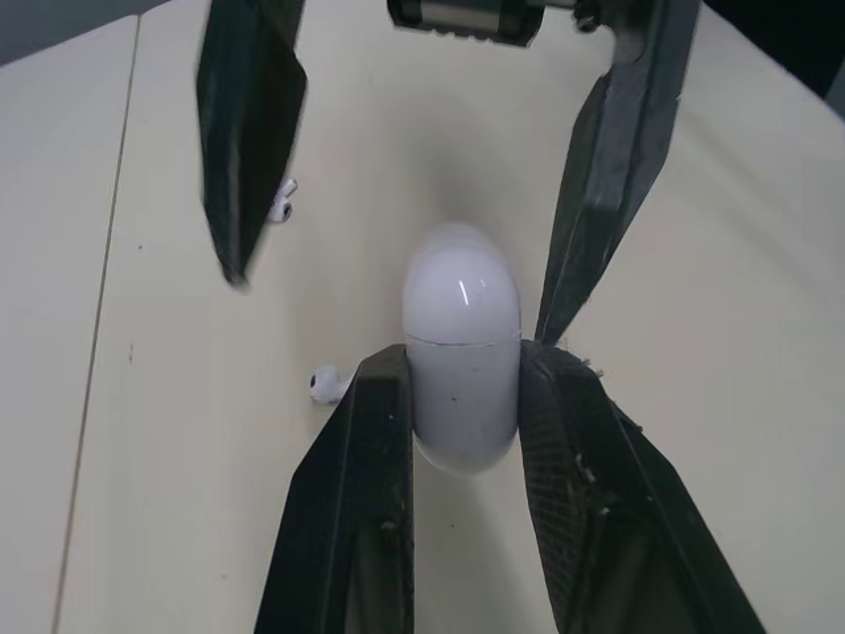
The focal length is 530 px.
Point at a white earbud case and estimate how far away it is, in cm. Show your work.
Location: (460, 357)
Opposite edges: (405, 348), (519, 348)
Span in the image = 519 - 405 = 114 px
Actual span ≈ 1.8 cm
Distance = focal length × actual span / span in the image = 530 × 1.8 / 114 = 8.4 cm
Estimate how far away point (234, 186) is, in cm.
9.8
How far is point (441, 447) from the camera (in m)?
0.087
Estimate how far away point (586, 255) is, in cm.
9.0
